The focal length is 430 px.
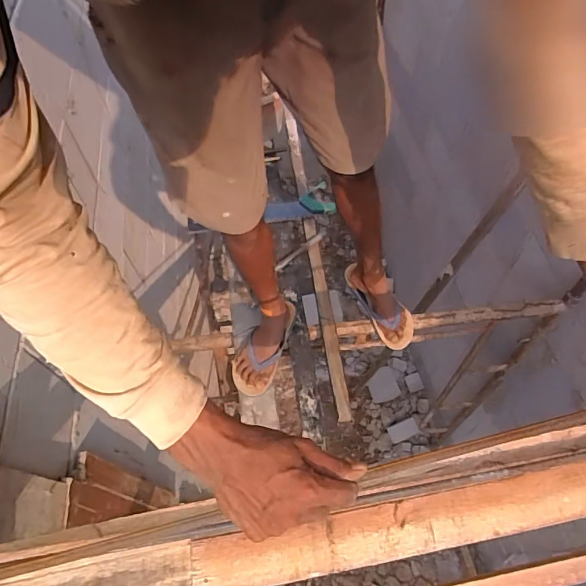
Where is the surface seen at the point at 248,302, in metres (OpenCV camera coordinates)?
(-0.123, 0.029, 1.241)

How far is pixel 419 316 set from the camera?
4.120 feet

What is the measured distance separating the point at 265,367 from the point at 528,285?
1107mm

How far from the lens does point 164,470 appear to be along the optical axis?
138.9 cm

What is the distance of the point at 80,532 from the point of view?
1.491ft

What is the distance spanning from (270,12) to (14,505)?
0.77 meters

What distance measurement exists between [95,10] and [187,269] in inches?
85.71

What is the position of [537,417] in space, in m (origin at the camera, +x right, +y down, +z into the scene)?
(0.930, 0.474, 1.531)

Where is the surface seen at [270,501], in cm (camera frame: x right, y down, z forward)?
(-1.8, 17.1, 34.3)

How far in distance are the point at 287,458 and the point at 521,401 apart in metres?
1.61

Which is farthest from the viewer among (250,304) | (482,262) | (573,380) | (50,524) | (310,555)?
(482,262)

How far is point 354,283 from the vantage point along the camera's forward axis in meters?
1.21

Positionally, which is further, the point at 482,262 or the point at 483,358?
the point at 482,262

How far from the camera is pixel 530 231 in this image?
5.105 ft

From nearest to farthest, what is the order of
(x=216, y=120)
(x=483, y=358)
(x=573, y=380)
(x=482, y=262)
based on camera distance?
1. (x=216, y=120)
2. (x=573, y=380)
3. (x=483, y=358)
4. (x=482, y=262)

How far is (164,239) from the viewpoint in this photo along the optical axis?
2.15 metres

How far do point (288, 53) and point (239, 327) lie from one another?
2.406 feet

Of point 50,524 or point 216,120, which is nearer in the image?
point 216,120

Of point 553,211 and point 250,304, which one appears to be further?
point 250,304

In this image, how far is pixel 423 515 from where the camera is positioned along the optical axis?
440 millimetres

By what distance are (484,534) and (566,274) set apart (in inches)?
48.67

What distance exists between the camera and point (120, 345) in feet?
1.12

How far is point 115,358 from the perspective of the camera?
34.0cm
